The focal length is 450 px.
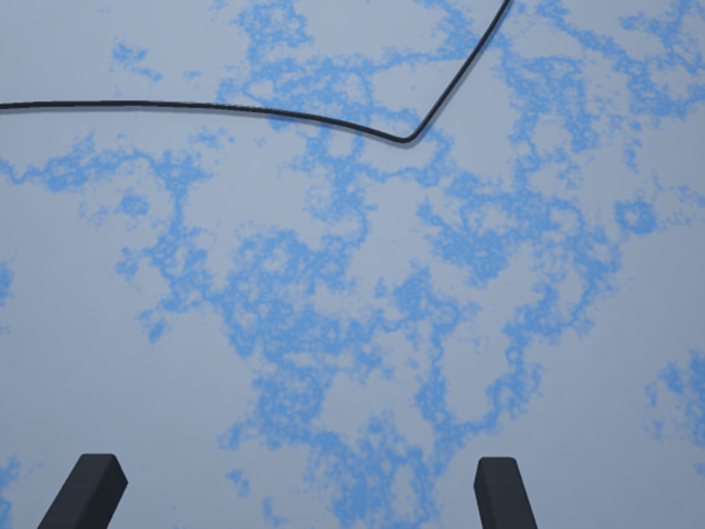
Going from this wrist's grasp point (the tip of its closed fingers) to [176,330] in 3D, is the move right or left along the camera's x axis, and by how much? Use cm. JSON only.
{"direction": "left", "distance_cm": 6.5}

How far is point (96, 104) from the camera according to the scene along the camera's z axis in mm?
242

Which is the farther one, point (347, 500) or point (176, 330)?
point (176, 330)

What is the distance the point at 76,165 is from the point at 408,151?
17.2 cm

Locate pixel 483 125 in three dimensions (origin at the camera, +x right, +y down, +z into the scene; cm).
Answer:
(7.0, -7.4, 23.9)

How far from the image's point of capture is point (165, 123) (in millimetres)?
240

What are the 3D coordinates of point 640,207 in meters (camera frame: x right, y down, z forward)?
(0.143, -0.028, 0.222)

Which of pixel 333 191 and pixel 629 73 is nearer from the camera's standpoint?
pixel 333 191

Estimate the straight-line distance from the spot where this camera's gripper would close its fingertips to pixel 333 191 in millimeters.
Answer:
141

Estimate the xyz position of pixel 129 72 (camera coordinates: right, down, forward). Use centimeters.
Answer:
(-12.5, -10.8, 25.2)

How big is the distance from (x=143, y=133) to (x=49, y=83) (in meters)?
0.07

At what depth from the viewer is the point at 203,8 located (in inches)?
10.52

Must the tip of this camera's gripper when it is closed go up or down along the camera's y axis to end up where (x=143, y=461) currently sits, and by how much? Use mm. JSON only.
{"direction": "down", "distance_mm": 27}

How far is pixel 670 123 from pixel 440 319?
166mm

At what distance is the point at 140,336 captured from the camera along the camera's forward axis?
203mm

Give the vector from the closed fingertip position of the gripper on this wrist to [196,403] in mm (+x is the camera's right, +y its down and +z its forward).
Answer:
(-52, 5, 73)

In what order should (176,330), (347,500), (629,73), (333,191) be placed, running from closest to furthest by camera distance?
1. (347,500)
2. (176,330)
3. (333,191)
4. (629,73)

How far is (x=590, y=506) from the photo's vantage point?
179 mm

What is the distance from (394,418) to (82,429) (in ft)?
0.43

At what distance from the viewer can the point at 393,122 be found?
0.785ft

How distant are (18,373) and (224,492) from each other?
0.349 ft

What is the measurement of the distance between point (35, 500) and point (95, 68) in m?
0.22

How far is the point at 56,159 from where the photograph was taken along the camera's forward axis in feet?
0.77

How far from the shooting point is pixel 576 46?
0.26 metres

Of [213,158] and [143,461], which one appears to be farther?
[213,158]

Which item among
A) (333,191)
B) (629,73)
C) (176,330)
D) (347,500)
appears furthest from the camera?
(629,73)

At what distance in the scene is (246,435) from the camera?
7.42 inches
